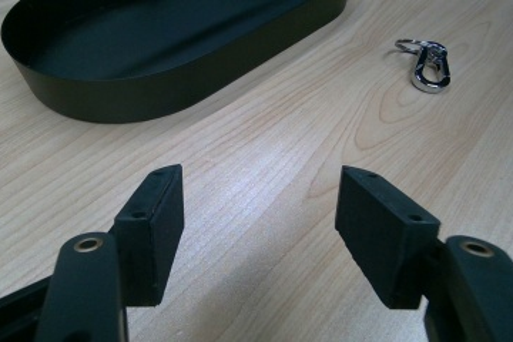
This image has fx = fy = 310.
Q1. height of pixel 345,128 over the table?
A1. 0.0 cm

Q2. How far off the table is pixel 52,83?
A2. 2.7 cm

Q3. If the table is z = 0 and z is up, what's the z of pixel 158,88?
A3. 2.1 cm

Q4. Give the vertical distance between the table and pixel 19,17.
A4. 2.8 cm

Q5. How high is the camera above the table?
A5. 13.0 cm

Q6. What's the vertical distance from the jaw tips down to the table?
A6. 3.5 cm

